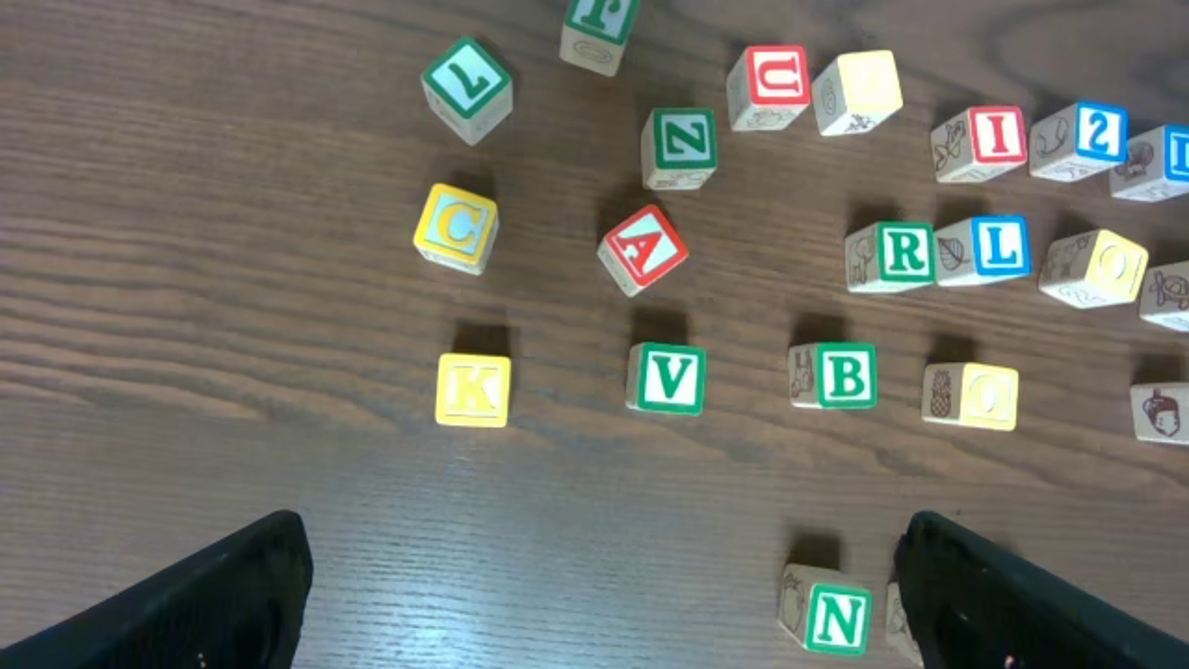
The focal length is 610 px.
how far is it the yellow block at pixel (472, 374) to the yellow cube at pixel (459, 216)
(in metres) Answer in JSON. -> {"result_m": 0.069}
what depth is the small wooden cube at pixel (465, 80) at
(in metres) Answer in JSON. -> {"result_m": 0.269}
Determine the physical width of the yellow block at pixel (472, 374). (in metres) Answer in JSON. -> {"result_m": 0.030}
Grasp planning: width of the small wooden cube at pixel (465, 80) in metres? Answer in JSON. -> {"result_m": 0.038}
